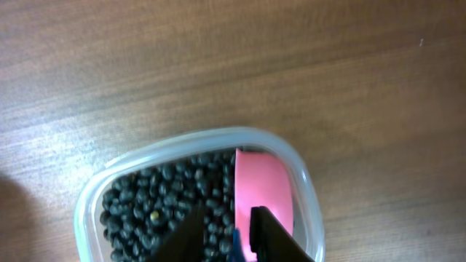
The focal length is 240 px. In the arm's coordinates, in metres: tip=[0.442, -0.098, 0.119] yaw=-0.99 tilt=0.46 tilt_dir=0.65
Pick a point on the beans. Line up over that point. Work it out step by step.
Beans: pixel (161, 204)
Going straight down, the gripper lands at: (234, 188)
Error right in the image ≈ -0.051 m
Error up in the image ≈ -0.014 m
Image right, in the arm's axes = (cos(yaw), sin(yaw)) = (cos(-0.99), sin(-0.99)) = (0.549, -0.836)
Image up, in the arm's axes = (-sin(yaw), cos(yaw)) = (0.836, 0.549)
Move = error right * image right + error up * image up = -0.051 * (0.549, -0.836) + (-0.014) * (0.836, 0.549) = (-0.040, 0.035) m
Goal = tip + move = (0.442, -0.098) + (-0.040, 0.035) = (0.402, -0.063) m
Distance to move = sqrt((-0.040)^2 + 0.035^2) = 0.053 m
Lined up before moving (within 0.02 m)? 0.053 >= 0.02, so no
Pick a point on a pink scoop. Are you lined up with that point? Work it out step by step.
Pink scoop: pixel (263, 185)
Going straight down, the gripper lands at: (234, 188)
Error right in the image ≈ 0.018 m
Error up in the image ≈ 0.002 m
Image right, in the arm's axes = (cos(yaw), sin(yaw)) = (cos(-0.99), sin(-0.99)) = (0.549, -0.836)
Image up, in the arm's axes = (-sin(yaw), cos(yaw)) = (0.836, 0.549)
Move = error right * image right + error up * image up = 0.018 * (0.549, -0.836) + 0.002 * (0.836, 0.549) = (0.012, -0.014) m
Goal = tip + move = (0.442, -0.098) + (0.012, -0.014) = (0.454, -0.112) m
Distance to move = sqrt(0.012^2 + (-0.014)^2) = 0.018 m
Lined up (within 0.02 m)? 0.018 < 0.02, so yes
